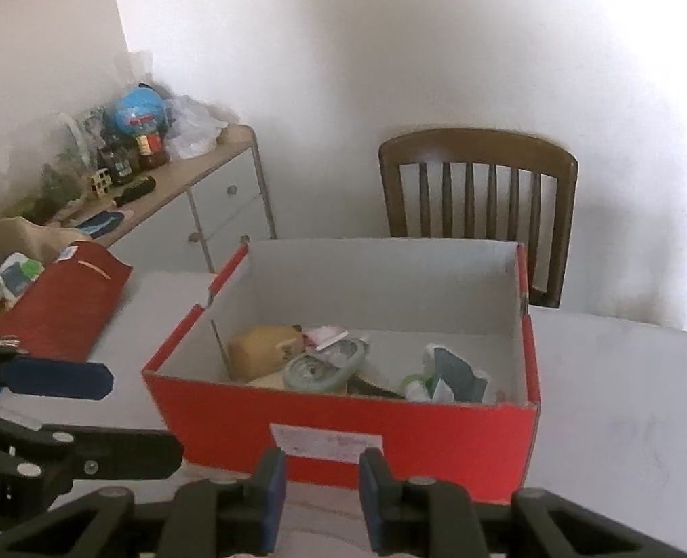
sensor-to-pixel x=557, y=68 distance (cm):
94
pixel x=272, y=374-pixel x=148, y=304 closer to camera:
pixel x=272, y=374
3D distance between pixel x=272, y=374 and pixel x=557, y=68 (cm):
89
